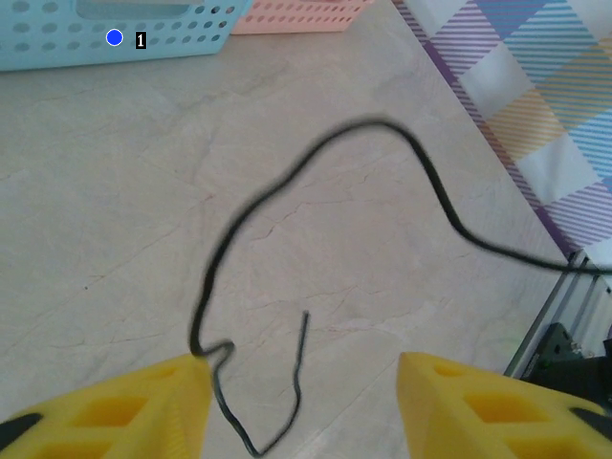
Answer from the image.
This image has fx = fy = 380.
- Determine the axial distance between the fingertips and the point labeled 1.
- 22.3 cm
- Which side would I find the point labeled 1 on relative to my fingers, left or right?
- left
